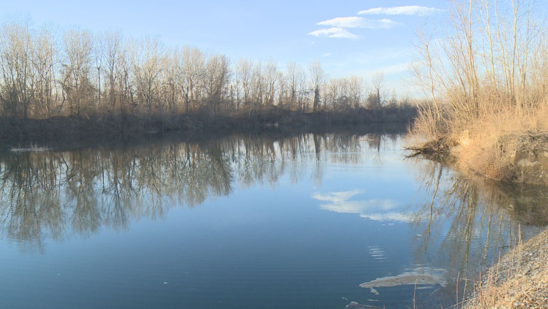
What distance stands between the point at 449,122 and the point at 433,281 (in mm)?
15334

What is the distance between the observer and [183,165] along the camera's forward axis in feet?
58.1

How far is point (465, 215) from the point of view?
8.65m

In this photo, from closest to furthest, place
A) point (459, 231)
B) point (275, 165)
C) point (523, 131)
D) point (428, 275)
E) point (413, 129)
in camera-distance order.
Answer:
point (428, 275)
point (459, 231)
point (523, 131)
point (275, 165)
point (413, 129)

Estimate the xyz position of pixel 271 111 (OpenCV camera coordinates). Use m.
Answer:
(-0.31, -5.95, 54.25)

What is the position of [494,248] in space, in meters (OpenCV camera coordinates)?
(3.66, 1.55, 6.50)

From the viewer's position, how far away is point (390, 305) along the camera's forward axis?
475cm

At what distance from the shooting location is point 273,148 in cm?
2509

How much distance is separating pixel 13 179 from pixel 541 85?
19818 mm

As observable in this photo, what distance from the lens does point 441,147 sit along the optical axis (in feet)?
66.4

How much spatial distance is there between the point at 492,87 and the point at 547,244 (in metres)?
12.1

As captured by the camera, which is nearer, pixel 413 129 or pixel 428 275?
pixel 428 275

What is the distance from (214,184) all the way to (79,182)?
15.5 feet

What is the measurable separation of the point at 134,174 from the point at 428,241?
37.6 feet

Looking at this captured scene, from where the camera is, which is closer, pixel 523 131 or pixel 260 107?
pixel 523 131

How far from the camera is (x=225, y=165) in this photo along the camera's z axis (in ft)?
58.1

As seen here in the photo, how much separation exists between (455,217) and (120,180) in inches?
421

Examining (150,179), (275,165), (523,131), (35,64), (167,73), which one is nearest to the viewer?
(523,131)

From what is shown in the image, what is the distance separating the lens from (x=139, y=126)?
126ft

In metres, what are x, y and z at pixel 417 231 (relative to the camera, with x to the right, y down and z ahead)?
(2.80, 1.50, 7.64)

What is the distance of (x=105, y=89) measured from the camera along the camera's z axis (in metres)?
38.3

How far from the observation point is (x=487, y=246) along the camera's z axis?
658cm

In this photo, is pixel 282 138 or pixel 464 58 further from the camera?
pixel 282 138
